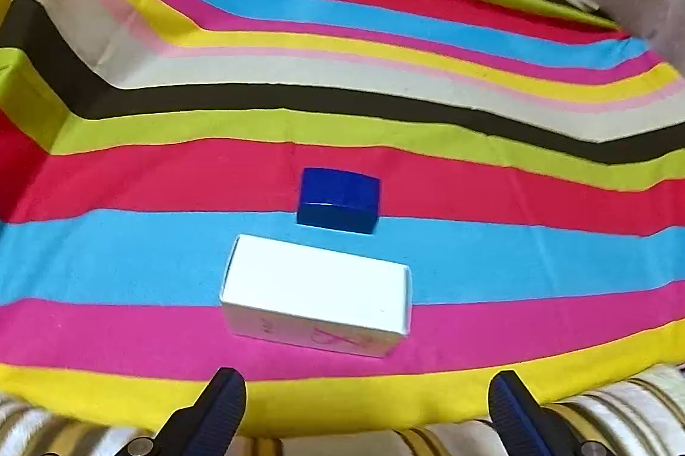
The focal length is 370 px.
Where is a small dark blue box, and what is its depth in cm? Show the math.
Position in the image: (339, 203)
Edge pixels: (299, 194), (379, 205)
Size in the image = √((379 - 299)² + (205 - 194)²) = 81 px
Physical size ≈ 4.8 cm
Distance = focal length × physical size / size in the image = 370 × 4.8 / 81 = 21.9 cm
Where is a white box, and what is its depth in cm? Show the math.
Position in the image: (315, 303)
Edge pixels: (223, 281), (409, 315)
Size in the image = √((409 - 223)² + (315 - 281)²) = 189 px
Physical size ≈ 8.4 cm
Distance = focal length × physical size / size in the image = 370 × 8.4 / 189 = 16.4 cm
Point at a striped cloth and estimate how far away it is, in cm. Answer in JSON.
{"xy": [432, 38], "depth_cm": 43.0}
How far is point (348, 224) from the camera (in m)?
0.225
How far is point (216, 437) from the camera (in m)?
0.081
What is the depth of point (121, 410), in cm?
14.3
